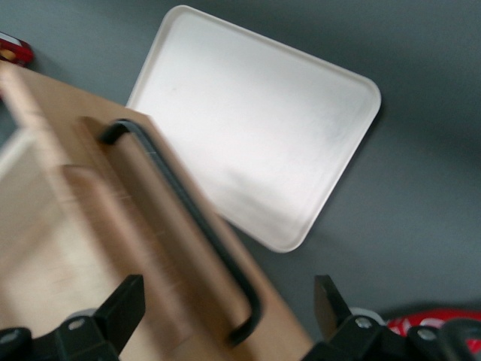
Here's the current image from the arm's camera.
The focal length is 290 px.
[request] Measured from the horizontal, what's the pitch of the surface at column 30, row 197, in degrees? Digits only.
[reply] 54
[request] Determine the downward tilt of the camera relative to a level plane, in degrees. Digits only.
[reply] 70
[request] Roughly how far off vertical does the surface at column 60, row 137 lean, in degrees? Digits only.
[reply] 6
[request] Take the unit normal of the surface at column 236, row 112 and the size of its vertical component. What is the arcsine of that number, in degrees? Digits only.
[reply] 89
